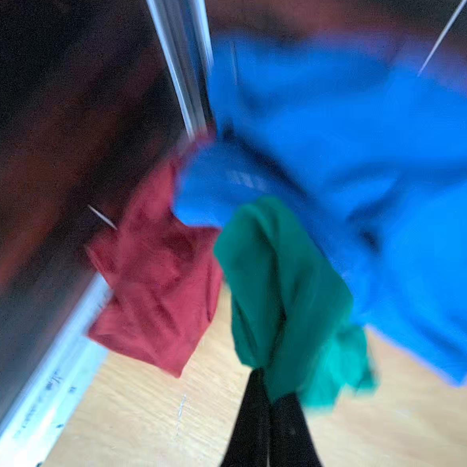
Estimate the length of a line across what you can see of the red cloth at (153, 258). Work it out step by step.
Physical size ≈ 14.1 cm
Edge pixels: (108, 232), (217, 295)
Apparent size = √((217 − 108)² + (295 − 232)²) = 126 px
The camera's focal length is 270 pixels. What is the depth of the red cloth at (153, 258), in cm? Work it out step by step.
Depth = focal length × physical size / apparent size = 270 × 14.1 / 126 = 30.2 cm
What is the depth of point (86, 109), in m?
0.219
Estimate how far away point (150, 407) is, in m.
0.287
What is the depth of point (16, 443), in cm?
27.0
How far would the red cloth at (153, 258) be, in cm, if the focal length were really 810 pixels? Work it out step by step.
Depth = focal length × physical size / apparent size = 810 × 14.1 / 126 = 90.6 cm
